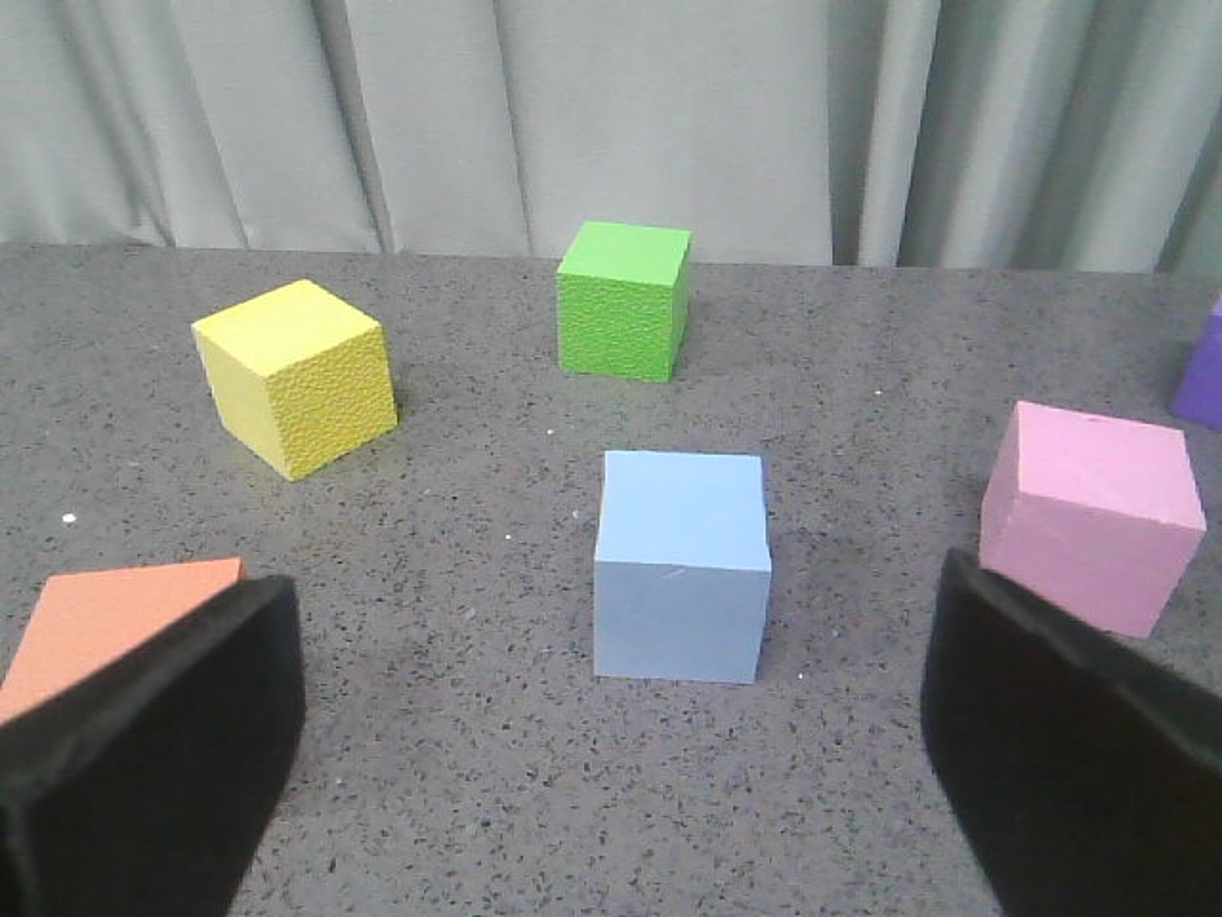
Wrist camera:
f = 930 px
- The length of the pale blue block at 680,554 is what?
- Roughly 8.2 cm at its longest.
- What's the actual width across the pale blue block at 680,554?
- Around 5.8 cm, I'd say.
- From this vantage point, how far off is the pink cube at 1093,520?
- Somewhere near 33.9 cm.
